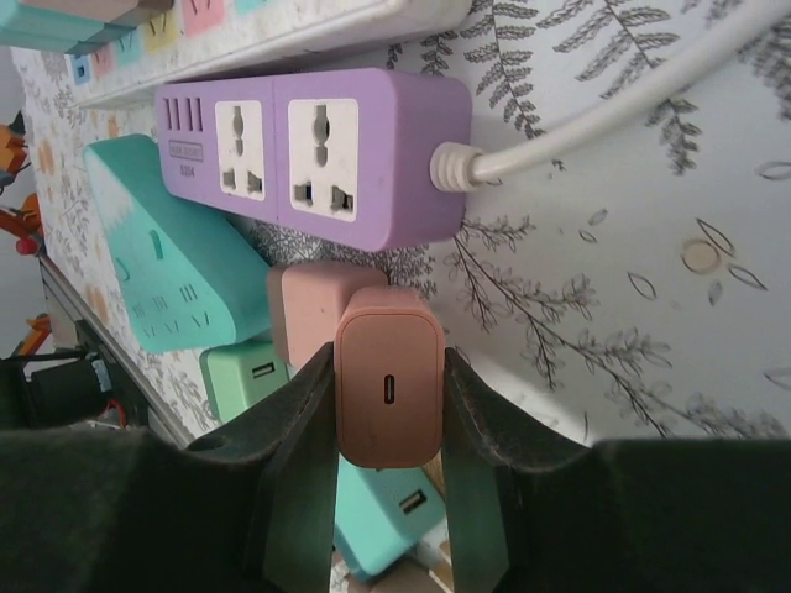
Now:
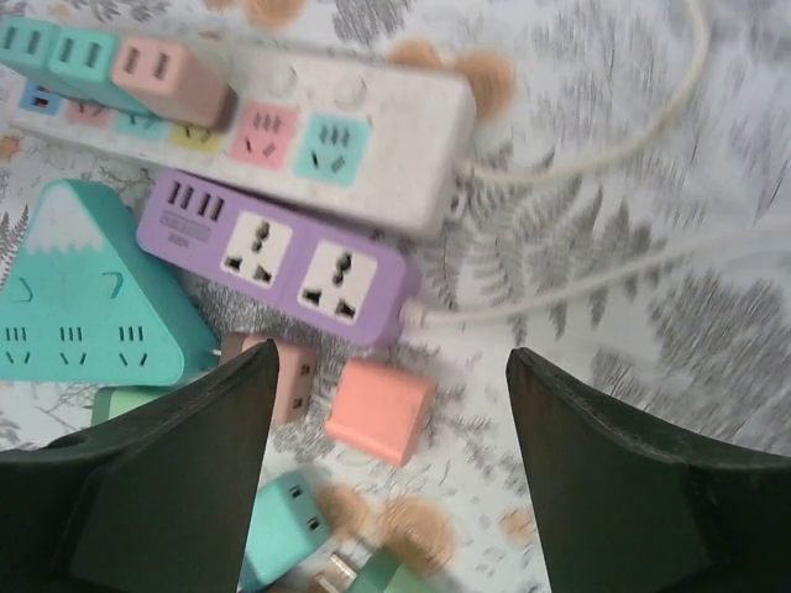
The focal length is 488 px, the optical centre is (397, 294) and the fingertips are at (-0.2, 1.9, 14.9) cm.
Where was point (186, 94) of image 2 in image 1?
out of view
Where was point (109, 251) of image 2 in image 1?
[139, 208]
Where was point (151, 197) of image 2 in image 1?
[158, 129]
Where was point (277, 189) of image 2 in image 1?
[231, 50]
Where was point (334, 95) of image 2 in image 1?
out of view
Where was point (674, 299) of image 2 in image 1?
out of view
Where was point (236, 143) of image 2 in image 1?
[185, 11]
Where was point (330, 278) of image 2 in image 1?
[313, 156]
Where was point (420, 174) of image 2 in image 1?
out of view
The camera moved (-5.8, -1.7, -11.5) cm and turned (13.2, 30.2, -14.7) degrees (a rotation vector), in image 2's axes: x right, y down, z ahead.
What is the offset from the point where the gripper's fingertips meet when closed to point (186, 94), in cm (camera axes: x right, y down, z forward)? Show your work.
Match in image 1: out of view, so can't triangulate
Estimated depth ~ 23.3 cm
Right of the camera = (x - centre x) * depth / focal length = (186 - 397) * 23.3 / 488 = -10.1 cm
Down from the camera = (y - centre y) * depth / focal length = (94 - 294) * 23.3 / 488 = -9.5 cm
Offset = (right, down, depth) - fingertips = (-10.1, -9.5, 23.3) - (-0.2, 1.9, 14.9) = (-9.9, -11.4, 8.4) cm
Between the fingers? no
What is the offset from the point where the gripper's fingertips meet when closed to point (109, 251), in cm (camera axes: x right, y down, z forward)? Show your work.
Match in image 1: (139, 208)
Lens distortion: small
With the camera's turn undone = (139, 208) rotated by (-13.2, -30.2, 14.7) degrees = (-308, 162)
Shift in x = -308 - 109 = -417 px
Pixels from centre = -308 - 397 = -705 px
Depth = (focal length * move right - pixels from centre * move ahead) / shift = (488 * (-5.8) - (-705) * (-11.5)) / (-417) = (-2830.4 - 8107.5) / (-417) = -10937.9 / (-417) = 26.2 cm
Right of the camera ~ -15.7 cm
Down from the camera ~ -2.3 cm
Offset = (right, down, depth) - fingertips = (-15.7, -2.3, 26.2) - (-0.2, 1.9, 14.9) = (-15.5, -4.2, 11.3) cm
Between the fingers? no
